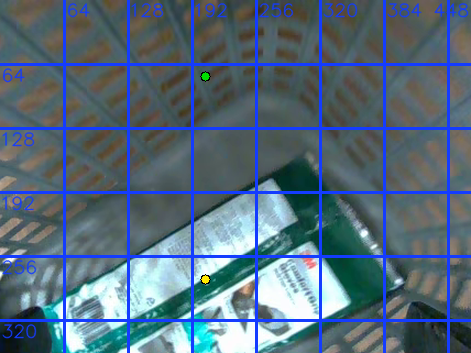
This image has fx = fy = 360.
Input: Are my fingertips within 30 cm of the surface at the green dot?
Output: yep
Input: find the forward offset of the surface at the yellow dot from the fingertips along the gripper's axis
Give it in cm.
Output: 19.3 cm
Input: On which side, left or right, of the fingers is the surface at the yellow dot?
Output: left
